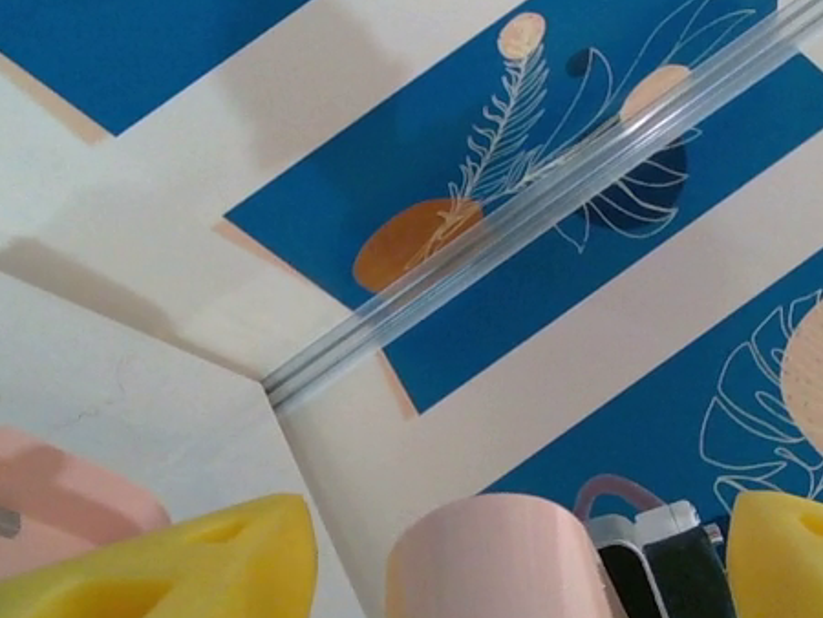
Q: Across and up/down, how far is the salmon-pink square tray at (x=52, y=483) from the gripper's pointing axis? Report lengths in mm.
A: Left: 255 mm, down: 208 mm.
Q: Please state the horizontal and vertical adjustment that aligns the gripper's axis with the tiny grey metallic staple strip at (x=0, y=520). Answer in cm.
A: Left: 27.0 cm, down: 21.2 cm.
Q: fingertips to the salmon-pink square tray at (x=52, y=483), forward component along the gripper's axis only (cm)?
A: 22.9 cm.
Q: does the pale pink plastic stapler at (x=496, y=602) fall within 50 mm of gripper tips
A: Yes.
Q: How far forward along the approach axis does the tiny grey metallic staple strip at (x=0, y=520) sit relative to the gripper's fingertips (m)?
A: 0.206 m.
